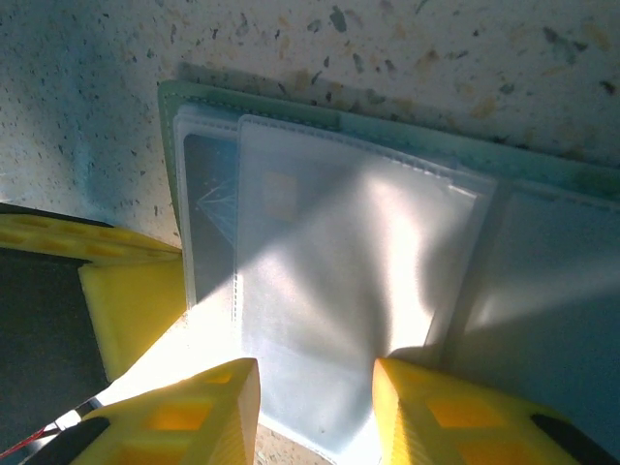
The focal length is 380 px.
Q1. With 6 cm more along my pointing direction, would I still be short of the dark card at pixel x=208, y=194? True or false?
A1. False.

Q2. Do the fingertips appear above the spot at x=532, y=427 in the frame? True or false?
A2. True.

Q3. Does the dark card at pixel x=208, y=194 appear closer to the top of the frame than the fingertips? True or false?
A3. True.

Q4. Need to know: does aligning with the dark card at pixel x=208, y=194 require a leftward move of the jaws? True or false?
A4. True.

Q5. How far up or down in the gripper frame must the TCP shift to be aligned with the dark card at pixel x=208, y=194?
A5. Up by 3.8 cm.

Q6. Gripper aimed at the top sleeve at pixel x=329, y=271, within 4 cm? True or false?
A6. True.

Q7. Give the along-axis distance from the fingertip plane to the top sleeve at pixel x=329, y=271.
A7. 0.6 cm.

